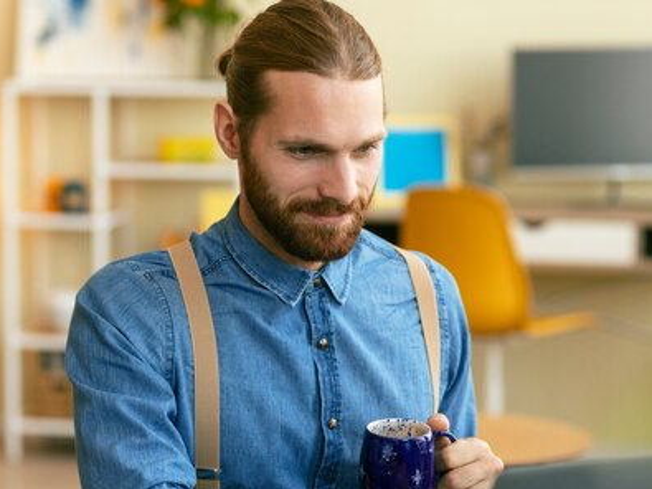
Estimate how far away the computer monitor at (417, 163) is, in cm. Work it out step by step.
Edges: (399, 115), (399, 213)
Real size ≈ 33.1 cm
Size in the image = 213 - 115 = 98 px
Focal length ≈ 1540 px
Depth = focal length · real size / size in the image = 1540 · 33.1 / 98 = 520.1 cm
